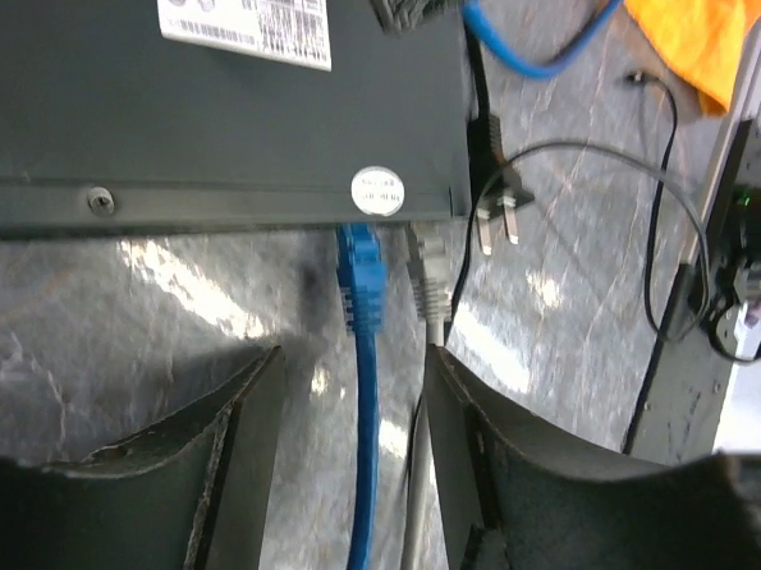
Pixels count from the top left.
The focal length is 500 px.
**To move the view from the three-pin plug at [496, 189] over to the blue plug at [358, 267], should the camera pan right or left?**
Left

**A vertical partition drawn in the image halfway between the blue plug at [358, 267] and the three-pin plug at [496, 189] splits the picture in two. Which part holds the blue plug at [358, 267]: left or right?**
Left

